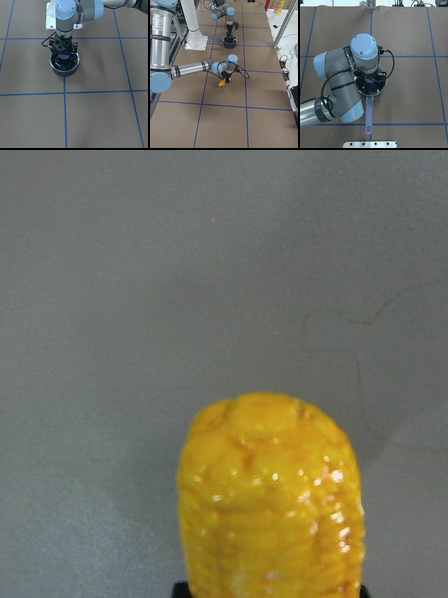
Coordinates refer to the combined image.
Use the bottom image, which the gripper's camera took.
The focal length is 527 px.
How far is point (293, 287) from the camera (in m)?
0.20
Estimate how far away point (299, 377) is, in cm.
20.2
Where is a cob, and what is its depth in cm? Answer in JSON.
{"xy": [272, 506], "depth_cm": 12.6}
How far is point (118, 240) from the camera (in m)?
0.20
